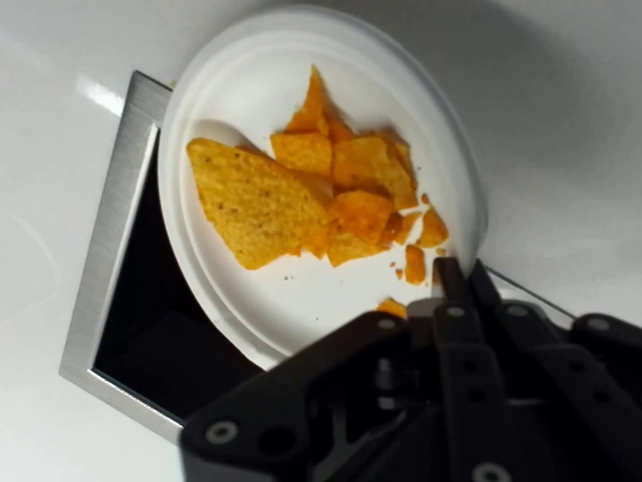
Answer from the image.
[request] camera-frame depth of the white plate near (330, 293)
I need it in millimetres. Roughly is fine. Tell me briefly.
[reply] Estimated at 205 millimetres.
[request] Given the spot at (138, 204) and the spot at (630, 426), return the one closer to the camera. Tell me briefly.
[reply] Closer: the spot at (630, 426)
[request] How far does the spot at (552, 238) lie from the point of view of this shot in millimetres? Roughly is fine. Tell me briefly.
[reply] Roughly 183 millimetres.
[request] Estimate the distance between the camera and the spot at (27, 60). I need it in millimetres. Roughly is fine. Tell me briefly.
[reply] Somewhere near 235 millimetres.
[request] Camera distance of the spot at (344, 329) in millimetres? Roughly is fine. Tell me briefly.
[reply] Estimated at 119 millimetres.
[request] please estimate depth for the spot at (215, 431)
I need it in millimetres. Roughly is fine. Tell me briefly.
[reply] Its depth is about 88 millimetres.
